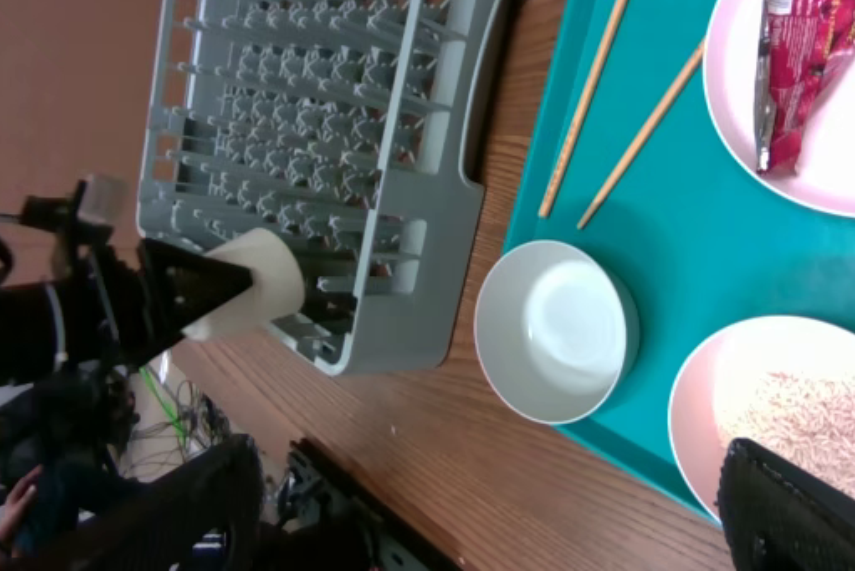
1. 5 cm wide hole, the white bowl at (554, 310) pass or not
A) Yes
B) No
B
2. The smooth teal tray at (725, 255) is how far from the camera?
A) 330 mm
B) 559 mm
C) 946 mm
A
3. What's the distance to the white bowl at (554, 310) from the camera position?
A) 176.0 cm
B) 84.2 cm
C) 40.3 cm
C
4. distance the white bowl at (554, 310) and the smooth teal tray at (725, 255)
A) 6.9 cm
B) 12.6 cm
B
